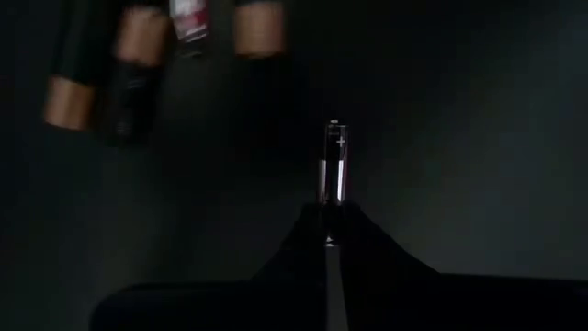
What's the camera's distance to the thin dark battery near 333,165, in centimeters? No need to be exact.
11 centimeters
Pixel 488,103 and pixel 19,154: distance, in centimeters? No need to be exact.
21 centimeters
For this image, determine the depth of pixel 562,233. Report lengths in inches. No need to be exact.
7 inches
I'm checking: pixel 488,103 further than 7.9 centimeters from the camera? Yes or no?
yes
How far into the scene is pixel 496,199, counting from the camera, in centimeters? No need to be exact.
16 centimeters
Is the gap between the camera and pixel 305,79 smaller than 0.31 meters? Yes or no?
yes
